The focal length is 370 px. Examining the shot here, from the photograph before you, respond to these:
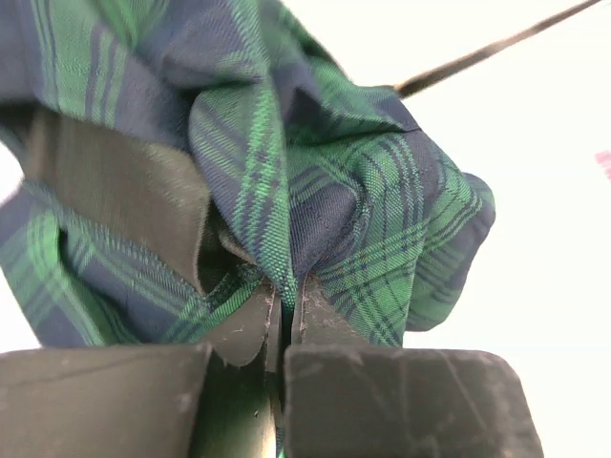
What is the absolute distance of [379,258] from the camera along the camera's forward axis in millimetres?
156

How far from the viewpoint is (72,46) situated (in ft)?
0.462

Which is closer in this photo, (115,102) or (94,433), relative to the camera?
(94,433)

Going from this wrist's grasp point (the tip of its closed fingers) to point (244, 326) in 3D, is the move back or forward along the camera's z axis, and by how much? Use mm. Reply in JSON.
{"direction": "back", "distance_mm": 63}

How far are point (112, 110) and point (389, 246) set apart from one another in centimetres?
12.1

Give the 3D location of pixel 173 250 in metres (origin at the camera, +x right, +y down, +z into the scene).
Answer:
(-0.051, 0.006, 0.141)

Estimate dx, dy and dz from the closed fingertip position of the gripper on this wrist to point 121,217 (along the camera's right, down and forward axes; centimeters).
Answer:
(-7.0, -2.3, 0.2)

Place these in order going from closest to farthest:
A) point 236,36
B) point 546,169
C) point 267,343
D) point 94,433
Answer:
point 94,433 < point 267,343 < point 236,36 < point 546,169

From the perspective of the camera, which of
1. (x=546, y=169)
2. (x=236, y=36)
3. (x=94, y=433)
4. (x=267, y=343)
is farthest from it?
(x=546, y=169)

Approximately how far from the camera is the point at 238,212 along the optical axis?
4.65 inches

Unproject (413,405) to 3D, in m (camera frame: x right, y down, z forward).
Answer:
(0.009, 0.014, 0.031)

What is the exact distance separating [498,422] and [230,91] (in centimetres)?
13.1

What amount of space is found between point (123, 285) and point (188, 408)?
133 millimetres

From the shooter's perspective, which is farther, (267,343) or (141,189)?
(141,189)

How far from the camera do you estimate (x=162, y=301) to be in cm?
14.5

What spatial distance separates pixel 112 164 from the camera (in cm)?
15.1

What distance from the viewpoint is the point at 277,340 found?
3.24 inches

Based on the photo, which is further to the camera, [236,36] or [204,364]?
[236,36]

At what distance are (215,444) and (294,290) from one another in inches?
2.74

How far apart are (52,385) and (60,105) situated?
150mm

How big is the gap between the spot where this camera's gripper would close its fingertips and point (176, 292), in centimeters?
4.6

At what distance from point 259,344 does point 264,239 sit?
4.5 centimetres

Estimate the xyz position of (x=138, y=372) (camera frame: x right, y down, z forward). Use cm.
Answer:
(-1.5, 1.2, 3.3)

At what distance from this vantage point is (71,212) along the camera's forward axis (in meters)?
0.161

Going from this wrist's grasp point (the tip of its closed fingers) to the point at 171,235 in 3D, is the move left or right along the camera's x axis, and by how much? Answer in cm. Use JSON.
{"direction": "left", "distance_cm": 4.6}

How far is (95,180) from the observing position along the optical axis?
0.156 metres

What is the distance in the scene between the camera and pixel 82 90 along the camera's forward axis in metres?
0.142
